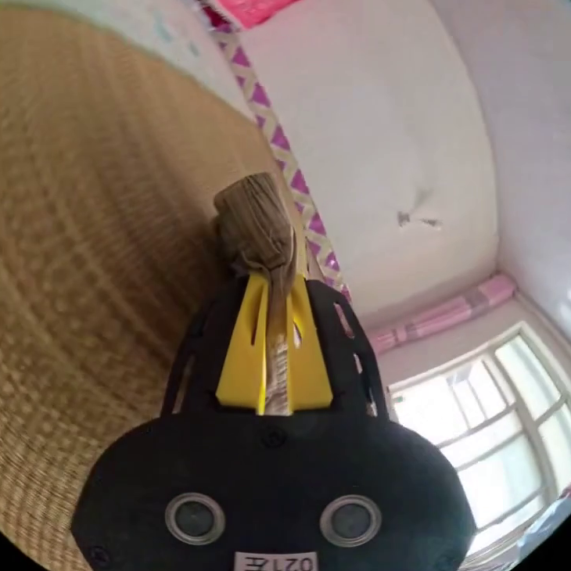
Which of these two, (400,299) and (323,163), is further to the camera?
(400,299)

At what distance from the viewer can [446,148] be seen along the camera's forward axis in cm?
204.2

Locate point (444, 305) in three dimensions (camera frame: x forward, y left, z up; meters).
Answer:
(3.184, -2.706, -0.382)

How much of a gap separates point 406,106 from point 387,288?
102.71 inches

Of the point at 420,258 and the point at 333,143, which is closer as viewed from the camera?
the point at 333,143

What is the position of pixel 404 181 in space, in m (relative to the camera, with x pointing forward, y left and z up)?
(2.391, -1.546, 1.302)

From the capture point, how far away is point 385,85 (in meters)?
1.695

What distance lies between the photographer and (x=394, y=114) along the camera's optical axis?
6.220 feet

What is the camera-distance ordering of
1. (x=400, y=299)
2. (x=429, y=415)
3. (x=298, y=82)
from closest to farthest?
(x=298, y=82)
(x=429, y=415)
(x=400, y=299)

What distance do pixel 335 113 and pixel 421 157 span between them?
4.032 ft

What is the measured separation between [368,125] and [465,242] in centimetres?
240.3

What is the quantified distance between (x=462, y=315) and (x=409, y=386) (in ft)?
4.790

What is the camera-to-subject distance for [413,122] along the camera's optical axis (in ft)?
6.293

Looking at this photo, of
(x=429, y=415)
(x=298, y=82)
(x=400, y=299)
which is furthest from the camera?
(x=400, y=299)

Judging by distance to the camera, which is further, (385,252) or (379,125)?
(385,252)

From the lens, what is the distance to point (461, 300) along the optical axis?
3.072 meters

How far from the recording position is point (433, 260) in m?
3.024

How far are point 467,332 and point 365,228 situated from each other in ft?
8.064

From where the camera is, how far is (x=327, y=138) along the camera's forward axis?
7.084 ft

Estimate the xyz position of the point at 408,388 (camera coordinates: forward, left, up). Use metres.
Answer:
(2.863, -1.867, -1.588)

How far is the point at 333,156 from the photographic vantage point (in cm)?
228.4

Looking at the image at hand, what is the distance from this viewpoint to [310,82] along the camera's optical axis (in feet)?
5.793

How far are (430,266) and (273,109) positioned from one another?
124.83 inches
